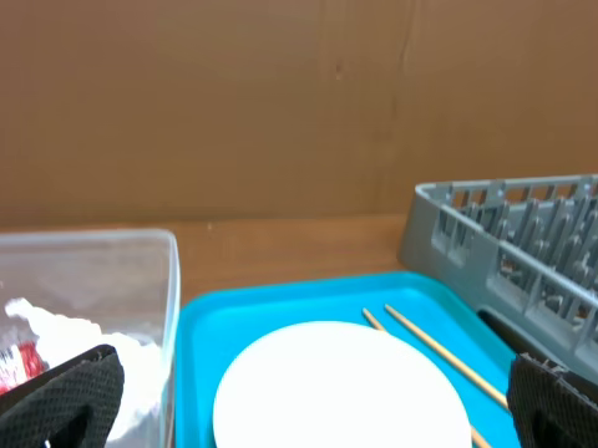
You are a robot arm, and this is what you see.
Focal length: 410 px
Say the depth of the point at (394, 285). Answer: Approx. 480 millimetres.
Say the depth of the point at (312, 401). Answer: Approx. 322 millimetres.
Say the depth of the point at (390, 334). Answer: Approx. 405 millimetres.
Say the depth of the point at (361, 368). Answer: Approx. 354 millimetres.
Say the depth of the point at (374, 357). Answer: Approx. 362 millimetres.
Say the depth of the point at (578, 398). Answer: Approx. 69 millimetres.
